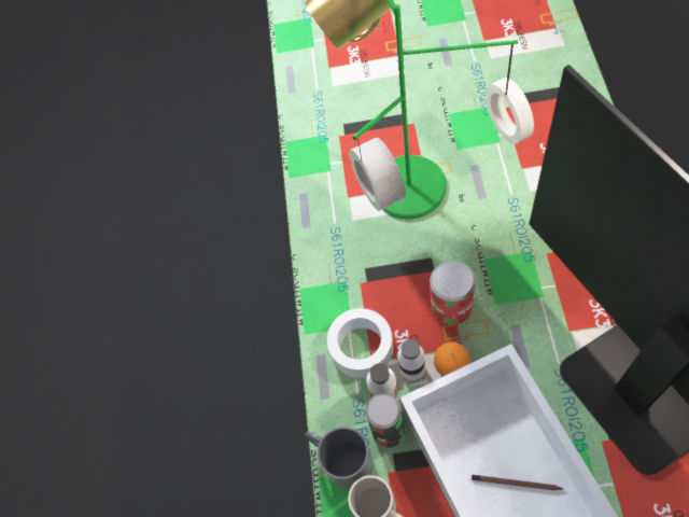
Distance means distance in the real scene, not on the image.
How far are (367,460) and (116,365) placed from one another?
1.318m

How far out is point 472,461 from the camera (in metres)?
1.125

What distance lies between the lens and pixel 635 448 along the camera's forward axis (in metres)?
1.098

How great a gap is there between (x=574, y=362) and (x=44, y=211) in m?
1.953

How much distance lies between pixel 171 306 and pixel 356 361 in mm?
1191

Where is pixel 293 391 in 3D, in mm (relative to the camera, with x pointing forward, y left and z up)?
(2048, 149, -387)

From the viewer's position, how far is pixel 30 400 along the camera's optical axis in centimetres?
213.3

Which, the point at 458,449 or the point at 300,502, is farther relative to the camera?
the point at 300,502

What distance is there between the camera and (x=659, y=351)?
943mm

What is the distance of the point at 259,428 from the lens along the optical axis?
2.009 m

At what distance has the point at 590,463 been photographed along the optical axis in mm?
1105

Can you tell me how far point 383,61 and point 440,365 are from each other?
72.0cm

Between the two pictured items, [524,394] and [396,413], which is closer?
[396,413]

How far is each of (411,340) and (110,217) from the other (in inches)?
63.36

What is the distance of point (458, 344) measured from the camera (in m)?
1.174

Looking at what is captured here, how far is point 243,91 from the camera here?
102.62 inches

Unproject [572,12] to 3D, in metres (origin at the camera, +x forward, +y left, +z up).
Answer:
(1.542, -0.499, 0.540)

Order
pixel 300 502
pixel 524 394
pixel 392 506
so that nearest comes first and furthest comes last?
pixel 392 506 → pixel 524 394 → pixel 300 502

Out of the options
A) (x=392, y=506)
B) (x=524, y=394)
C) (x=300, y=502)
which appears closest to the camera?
(x=392, y=506)

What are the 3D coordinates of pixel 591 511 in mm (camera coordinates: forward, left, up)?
(1062, -373, -381)

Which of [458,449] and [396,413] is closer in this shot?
[396,413]

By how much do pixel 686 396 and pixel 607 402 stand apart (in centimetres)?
15.4

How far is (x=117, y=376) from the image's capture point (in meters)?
2.136
